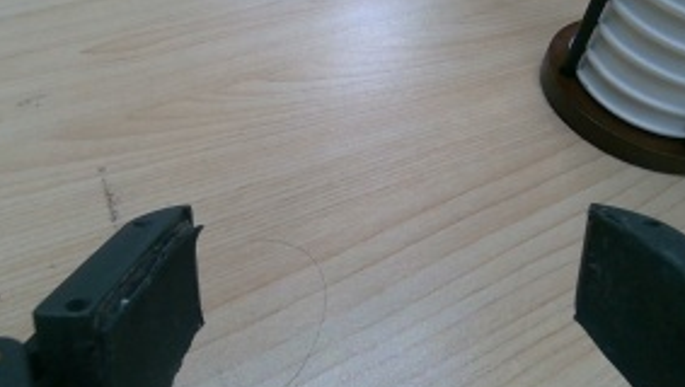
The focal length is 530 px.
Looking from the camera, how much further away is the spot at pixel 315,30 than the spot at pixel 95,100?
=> about 4.5 cm
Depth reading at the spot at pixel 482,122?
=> about 24.6 cm
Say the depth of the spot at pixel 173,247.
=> about 8.3 cm
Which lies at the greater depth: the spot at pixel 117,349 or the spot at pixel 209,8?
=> the spot at pixel 209,8
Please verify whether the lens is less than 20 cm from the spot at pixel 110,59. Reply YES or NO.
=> NO
